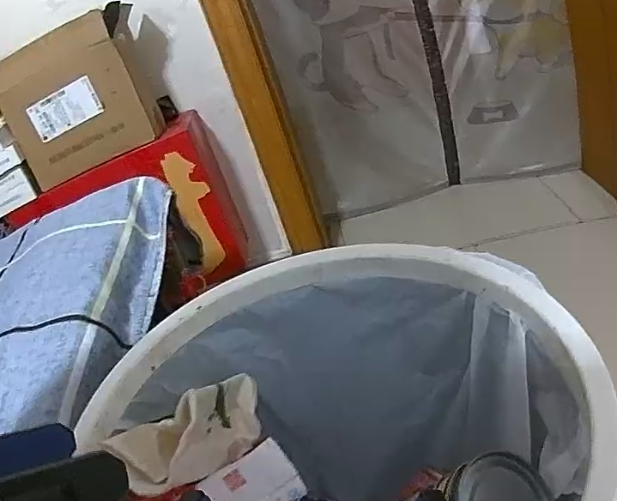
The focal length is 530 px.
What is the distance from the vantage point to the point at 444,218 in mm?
1366

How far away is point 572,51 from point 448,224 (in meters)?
0.61

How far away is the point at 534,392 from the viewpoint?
0.745 ft

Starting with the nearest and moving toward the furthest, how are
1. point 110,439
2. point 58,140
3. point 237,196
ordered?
point 110,439 < point 58,140 < point 237,196

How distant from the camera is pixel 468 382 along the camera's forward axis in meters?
0.27

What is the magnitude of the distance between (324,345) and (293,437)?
6.5 centimetres

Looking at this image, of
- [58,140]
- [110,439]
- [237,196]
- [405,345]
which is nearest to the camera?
[110,439]

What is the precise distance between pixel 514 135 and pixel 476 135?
11.1 cm

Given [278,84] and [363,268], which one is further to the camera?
[278,84]

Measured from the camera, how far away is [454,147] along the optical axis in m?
1.42

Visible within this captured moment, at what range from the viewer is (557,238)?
45.75 inches

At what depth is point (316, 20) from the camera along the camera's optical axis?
123.0 centimetres

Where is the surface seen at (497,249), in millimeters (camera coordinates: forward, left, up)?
(1191, -440, 16)

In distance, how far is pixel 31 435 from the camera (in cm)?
19.0

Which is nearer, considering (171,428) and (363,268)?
(171,428)

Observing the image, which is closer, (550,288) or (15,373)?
(15,373)

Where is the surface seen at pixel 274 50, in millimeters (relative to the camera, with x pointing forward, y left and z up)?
(1259, 83, 508)

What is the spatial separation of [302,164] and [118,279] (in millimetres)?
836

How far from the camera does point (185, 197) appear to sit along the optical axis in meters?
0.97

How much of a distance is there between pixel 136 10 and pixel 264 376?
2.966 feet

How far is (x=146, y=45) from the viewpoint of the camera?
97.9cm

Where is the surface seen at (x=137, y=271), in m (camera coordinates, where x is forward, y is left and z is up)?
(0.447, 0.149, -0.014)

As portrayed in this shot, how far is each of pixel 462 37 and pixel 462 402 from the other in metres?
1.22
